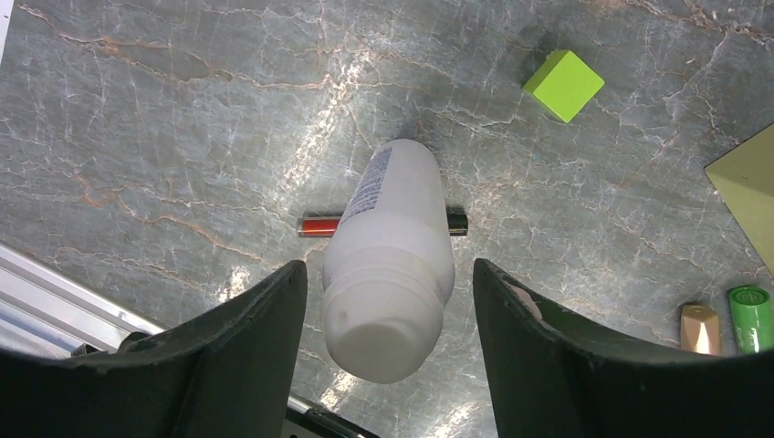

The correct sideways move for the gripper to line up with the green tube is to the right.
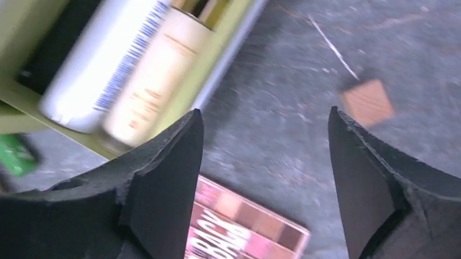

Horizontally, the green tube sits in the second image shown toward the left.
